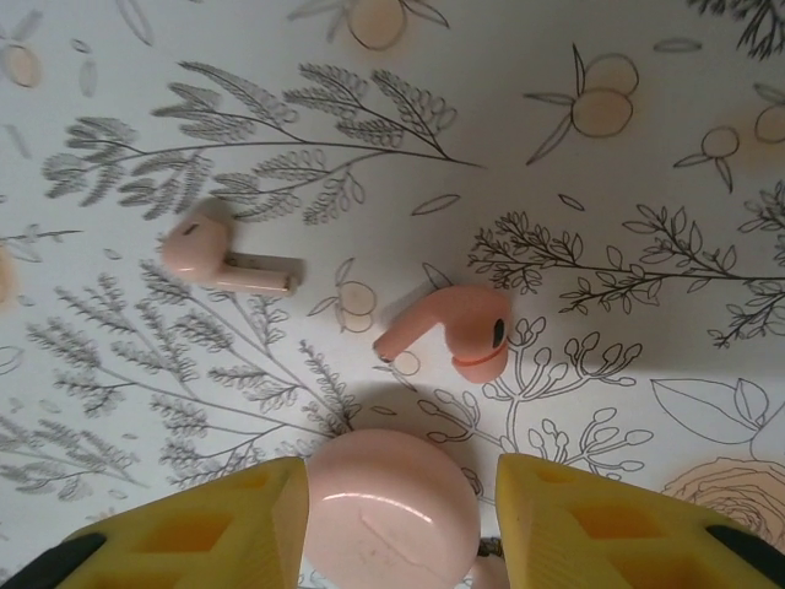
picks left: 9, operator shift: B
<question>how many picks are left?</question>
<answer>There are 9 picks left.</answer>
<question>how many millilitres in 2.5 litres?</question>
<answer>2500 ml</answer>
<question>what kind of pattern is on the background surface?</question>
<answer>It has dark line drawings of leafy branches and flowers, with some peach-coloured round fruit or berries.</answer>
<question>lateral offset of the pale disc at <388, 517> from the gripper fingers? (Unit: cm)</question>
<answer>To be in line with the pale disc at <388, 517>, the fingertips should slide 0.3 cm to the left.</answer>
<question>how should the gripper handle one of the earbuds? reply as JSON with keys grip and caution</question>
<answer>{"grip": "light pinch across the stem or body", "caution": "small and smooth, so avoid squeezing hard or letting it slip"}</answer>
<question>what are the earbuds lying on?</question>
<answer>They're lying on a white surface printed with plant drawings.</answer>
